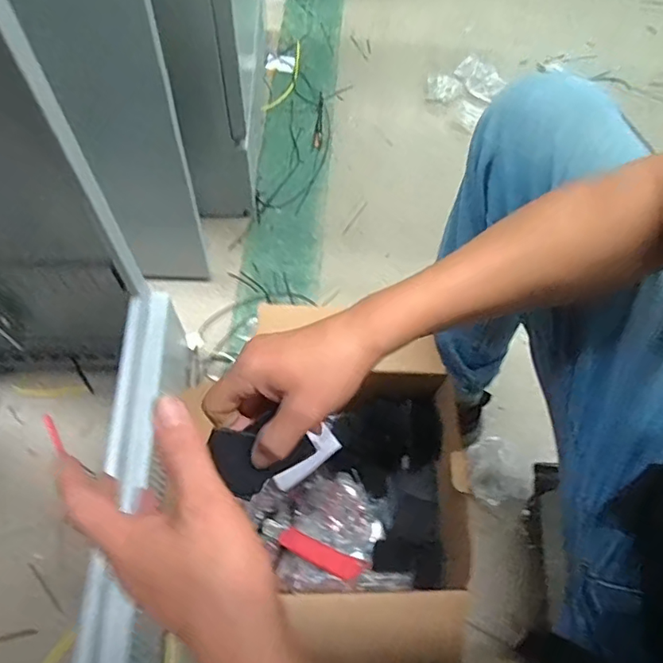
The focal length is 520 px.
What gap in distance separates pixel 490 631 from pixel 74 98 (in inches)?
35.62

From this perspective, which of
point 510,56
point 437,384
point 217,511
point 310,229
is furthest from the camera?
point 510,56

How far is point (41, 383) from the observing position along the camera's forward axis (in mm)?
853

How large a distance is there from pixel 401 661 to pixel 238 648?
1.269 ft

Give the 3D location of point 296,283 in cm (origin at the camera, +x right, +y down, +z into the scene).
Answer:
(-6.3, -8.8, 95.6)

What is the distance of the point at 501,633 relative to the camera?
722mm

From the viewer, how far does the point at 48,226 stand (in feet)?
2.403

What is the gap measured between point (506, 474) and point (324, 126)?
799 millimetres

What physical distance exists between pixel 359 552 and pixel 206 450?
51.1cm

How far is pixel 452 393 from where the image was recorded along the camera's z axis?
70.8 centimetres

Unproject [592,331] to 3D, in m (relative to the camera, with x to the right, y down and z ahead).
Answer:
(0.241, 0.000, 0.480)

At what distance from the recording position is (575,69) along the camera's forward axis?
50.21 inches

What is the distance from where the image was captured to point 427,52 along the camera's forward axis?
4.119ft

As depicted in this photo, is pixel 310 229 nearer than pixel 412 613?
No

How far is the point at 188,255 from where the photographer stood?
895 mm

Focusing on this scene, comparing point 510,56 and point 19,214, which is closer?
point 19,214

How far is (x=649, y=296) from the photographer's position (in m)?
0.454

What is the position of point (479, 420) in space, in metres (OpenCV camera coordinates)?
(0.223, 0.134, 0.782)

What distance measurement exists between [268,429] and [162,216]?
0.552 metres

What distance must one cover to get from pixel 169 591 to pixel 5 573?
0.627m

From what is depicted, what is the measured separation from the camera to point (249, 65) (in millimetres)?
1099

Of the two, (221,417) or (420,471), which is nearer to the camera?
(221,417)

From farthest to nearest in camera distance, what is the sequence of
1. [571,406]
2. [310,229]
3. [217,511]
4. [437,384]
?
[310,229], [437,384], [571,406], [217,511]
